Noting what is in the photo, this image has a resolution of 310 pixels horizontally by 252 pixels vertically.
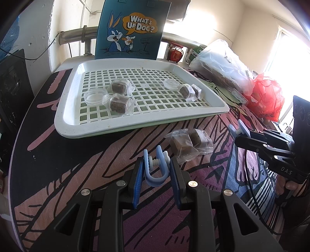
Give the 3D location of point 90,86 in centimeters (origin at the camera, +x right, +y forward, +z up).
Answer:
(-13.0, 20.1, 8.6)

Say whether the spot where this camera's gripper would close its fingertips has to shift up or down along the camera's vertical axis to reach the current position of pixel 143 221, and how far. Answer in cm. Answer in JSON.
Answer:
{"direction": "down", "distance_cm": 5.5}

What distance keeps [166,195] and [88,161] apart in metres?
0.097

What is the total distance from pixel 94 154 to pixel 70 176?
4.2cm

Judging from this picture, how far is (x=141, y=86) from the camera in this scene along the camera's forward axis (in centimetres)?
24.0

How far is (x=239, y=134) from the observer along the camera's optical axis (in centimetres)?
14.4

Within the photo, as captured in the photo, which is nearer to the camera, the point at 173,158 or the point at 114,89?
the point at 173,158

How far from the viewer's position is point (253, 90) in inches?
14.53

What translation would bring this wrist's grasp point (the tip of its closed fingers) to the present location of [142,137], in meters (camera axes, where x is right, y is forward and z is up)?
(-0.019, 0.033, 0.024)

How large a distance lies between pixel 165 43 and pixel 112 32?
327 millimetres

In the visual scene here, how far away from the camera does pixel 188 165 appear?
150 millimetres

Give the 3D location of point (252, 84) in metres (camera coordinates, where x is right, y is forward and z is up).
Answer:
(0.391, 0.337, 0.187)

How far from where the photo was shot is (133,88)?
0.220 m

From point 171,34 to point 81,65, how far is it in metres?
0.500

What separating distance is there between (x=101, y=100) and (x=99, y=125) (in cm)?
8.2

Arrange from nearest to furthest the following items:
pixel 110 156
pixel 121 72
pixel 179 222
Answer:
1. pixel 179 222
2. pixel 110 156
3. pixel 121 72

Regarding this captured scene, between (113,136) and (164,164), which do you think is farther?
(113,136)

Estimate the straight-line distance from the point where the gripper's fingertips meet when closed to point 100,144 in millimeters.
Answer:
73

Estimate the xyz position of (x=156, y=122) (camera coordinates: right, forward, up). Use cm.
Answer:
(0.0, 14.1, 0.9)

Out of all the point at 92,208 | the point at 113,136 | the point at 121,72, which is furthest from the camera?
the point at 121,72

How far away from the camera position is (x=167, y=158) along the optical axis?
0.388 ft

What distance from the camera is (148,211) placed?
3.94 inches

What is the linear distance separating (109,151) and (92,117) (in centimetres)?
5.6

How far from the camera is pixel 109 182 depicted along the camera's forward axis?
112 mm

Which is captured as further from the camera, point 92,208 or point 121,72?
point 121,72

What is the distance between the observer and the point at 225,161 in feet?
0.549

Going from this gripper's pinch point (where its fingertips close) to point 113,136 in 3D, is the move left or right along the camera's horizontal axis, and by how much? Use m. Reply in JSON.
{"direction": "left", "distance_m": 0.056}
